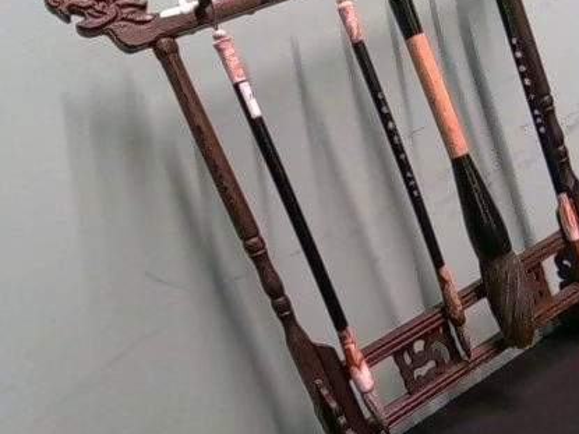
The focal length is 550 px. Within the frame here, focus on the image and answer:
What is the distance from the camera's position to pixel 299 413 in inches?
17.35

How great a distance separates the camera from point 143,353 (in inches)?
16.35

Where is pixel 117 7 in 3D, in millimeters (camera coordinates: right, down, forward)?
(-95, -117, 321)

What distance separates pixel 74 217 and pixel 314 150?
18.9 centimetres

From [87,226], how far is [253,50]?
182mm

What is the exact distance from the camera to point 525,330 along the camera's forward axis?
14.75 inches

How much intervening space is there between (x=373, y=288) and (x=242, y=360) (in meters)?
0.12

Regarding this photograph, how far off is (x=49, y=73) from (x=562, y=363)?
0.46 metres

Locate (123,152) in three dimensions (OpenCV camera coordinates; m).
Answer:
(-0.122, -0.047, 0.417)

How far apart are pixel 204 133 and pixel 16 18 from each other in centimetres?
18.7

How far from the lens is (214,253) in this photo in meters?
0.43

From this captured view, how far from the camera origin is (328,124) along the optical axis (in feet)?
1.49

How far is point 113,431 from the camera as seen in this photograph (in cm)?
40.5

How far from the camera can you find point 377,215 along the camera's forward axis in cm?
46.4

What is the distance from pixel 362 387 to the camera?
347 mm

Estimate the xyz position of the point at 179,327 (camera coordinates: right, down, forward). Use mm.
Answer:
(-84, 85, 423)

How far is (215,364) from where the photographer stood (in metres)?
0.43

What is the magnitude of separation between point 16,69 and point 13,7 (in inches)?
1.72
